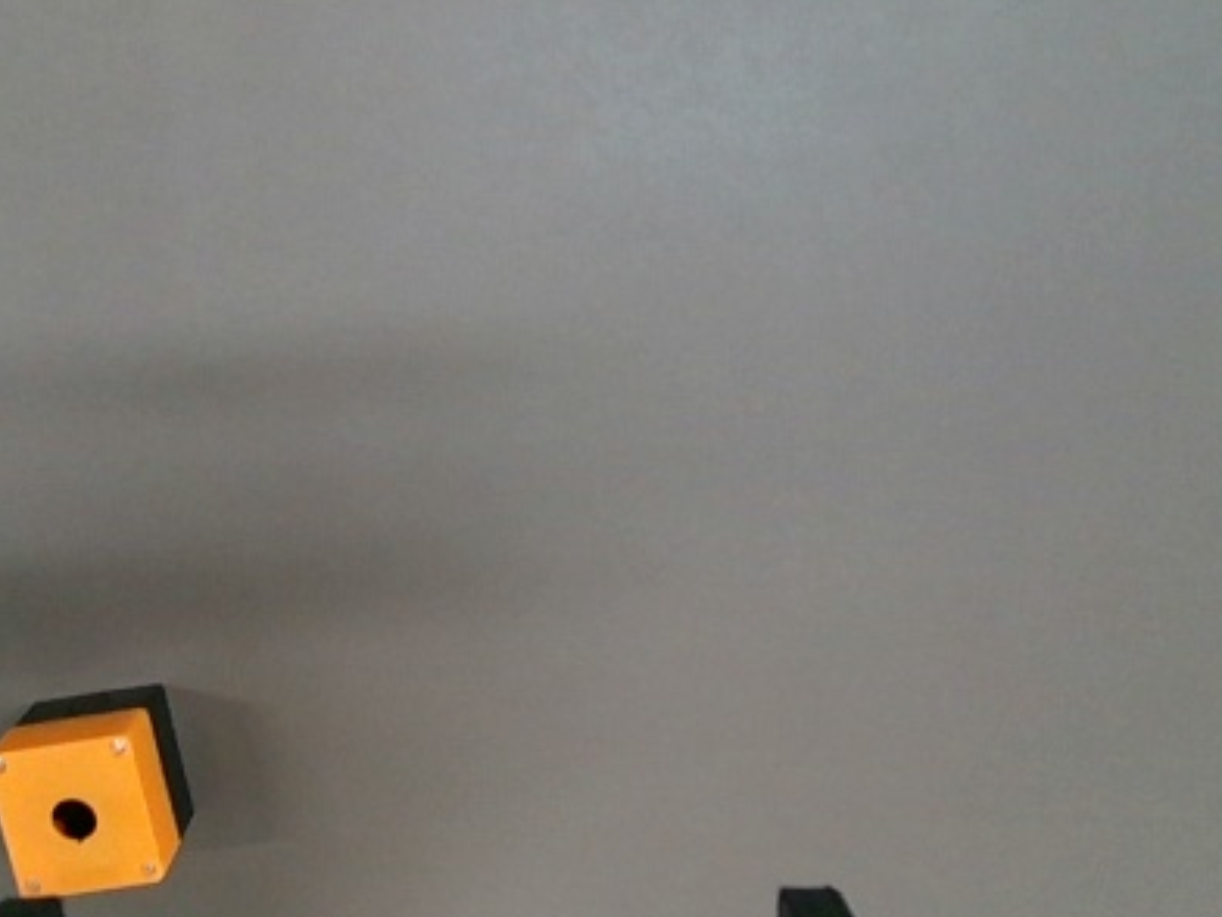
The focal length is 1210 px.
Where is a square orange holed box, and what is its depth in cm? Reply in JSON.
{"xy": [91, 790], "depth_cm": 56.9}
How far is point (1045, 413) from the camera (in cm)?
59.2
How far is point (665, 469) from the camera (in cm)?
59.8
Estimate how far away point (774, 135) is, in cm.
56.2
